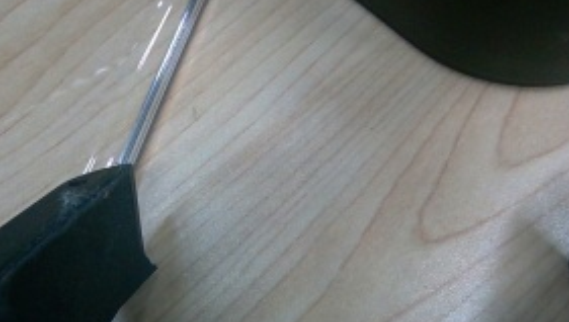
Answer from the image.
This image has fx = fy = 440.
For this image, is the camera closer to point (513, 161) or not, when compared with point (17, 217)? Return a boolean.
=> False
For this image, is the camera closer to point (165, 59) or not, when compared with point (515, 203)? Return a boolean.
=> False
For this image, is the camera closer to point (11, 25) or not, when compared with point (231, 296)? Return a boolean.
=> False
How far from the camera would you say point (320, 106) is?
=> 111 millimeters.
Distance between point (231, 296) and point (11, 25) please
=> 99 millimeters.
